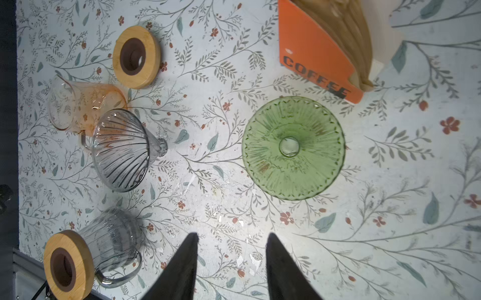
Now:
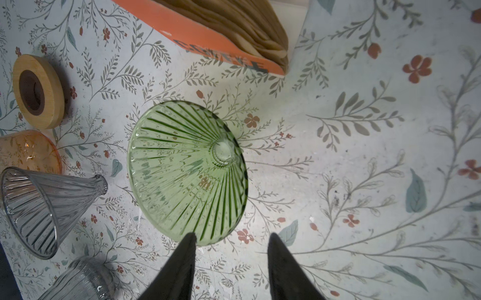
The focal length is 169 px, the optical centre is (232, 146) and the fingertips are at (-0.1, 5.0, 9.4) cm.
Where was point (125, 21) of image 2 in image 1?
[235, 28]
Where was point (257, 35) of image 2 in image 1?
[363, 73]
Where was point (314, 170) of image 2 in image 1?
[360, 177]
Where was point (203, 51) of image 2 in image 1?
[301, 70]
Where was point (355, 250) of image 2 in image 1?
[377, 245]
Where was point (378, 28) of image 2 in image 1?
[429, 92]
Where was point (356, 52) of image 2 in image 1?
[411, 103]
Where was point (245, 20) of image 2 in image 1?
[361, 61]
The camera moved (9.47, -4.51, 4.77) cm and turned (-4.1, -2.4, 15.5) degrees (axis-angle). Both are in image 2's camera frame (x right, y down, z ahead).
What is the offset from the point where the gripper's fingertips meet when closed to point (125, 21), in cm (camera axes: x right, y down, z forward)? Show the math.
Same point in image 1: (235, 28)
Lens distortion: small
Without the rotation = (235, 28) rotated by (4.1, 2.4, -15.5) degrees = (207, 12)
Disparity in x = 207 - 125 = 82 px
Pixels from centre = 207 - 232 = -25 px
Depth = (focal length * move right - pixels from centre * move ahead) / disparity = (169 * 9.47 - (-25) * 4.77) / 82 = (1600.43 - (-119.25)) / 82 = 1719.68 / 82 = 21.0 cm
Right of the camera ≈ -13.2 cm
Down from the camera ≈ -14.6 cm
Offset = (right, down, depth) - fingertips = (-13.2, -14.6, 21.0) - (-0.1, 5.0, 9.4) = (-13.1, -19.6, 11.6) cm
Between the fingers? no
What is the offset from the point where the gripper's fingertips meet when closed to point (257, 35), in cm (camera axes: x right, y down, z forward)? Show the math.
Same point in image 1: (363, 73)
Lens distortion: small
Without the rotation = (363, 73) rotated by (4.1, 2.4, -15.5) degrees = (352, 19)
Disparity in x = 352 - 257 = 95 px
Pixels from centre = 352 - 232 = 120 px
Depth = (focal length * move right - pixels from centre * move ahead) / disparity = (169 * 9.47 - 120 * 4.77) / 95 = (1600.43 - 572.4) / 95 = 1028.03 / 95 = 10.8 cm
Right of the camera ≈ 1.7 cm
Down from the camera ≈ -6.7 cm
Offset = (right, down, depth) - fingertips = (1.7, -6.7, 10.8) - (-0.1, 5.0, 9.4) = (1.8, -11.7, 1.4) cm
Between the fingers? no
